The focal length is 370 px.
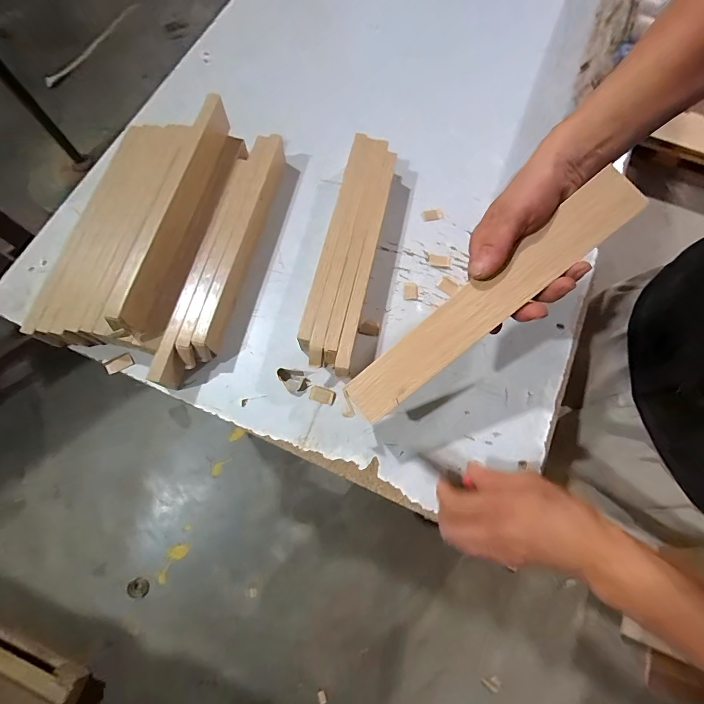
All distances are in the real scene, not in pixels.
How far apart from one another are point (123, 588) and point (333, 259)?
1250 millimetres

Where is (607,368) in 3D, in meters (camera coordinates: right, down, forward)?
(0.363, 0.023, 0.521)

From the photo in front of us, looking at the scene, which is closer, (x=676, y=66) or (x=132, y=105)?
(x=676, y=66)

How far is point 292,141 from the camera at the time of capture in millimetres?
907

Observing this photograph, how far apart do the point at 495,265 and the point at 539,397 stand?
0.21m

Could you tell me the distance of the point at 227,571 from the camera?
44.24 inches

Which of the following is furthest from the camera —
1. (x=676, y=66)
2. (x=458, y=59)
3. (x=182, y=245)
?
(x=458, y=59)

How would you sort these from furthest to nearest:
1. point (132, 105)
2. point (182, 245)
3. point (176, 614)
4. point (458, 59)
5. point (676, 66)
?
1. point (132, 105)
2. point (176, 614)
3. point (458, 59)
4. point (182, 245)
5. point (676, 66)

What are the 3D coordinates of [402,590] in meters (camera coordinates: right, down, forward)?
(0.154, 0.726, 1.115)

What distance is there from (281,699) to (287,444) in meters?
1.04

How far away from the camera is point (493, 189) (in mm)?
1006

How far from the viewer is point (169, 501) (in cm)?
119.9

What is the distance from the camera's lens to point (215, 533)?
116.8cm

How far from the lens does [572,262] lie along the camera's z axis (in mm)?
311

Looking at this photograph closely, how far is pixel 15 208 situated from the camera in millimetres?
1446

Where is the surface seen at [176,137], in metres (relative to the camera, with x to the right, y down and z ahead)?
(-0.231, -0.281, 0.482)

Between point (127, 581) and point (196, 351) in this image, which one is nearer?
point (196, 351)

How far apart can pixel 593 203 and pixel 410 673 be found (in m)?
1.27

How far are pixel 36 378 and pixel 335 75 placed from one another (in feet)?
4.67

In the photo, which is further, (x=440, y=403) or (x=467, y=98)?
(x=467, y=98)

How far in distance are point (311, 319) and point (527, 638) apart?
4.093ft

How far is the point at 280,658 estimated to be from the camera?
3.414 feet

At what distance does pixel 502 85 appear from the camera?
89.8 cm
